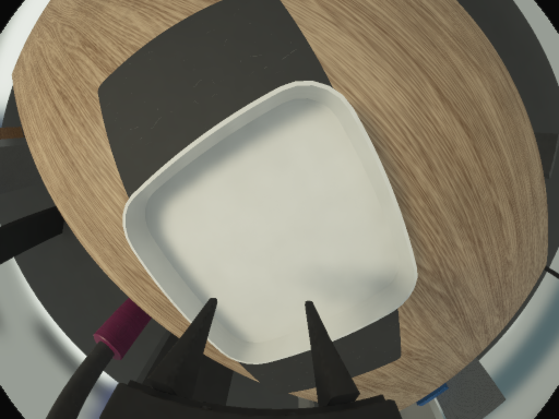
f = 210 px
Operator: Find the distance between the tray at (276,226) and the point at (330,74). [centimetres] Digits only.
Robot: 16.6
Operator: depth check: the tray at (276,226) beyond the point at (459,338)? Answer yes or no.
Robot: No
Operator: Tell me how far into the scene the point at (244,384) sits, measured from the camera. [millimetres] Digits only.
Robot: 1479
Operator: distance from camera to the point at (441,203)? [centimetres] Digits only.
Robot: 20.0
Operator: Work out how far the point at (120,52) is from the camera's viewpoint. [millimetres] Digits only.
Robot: 160
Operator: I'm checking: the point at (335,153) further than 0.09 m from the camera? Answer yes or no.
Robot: Yes
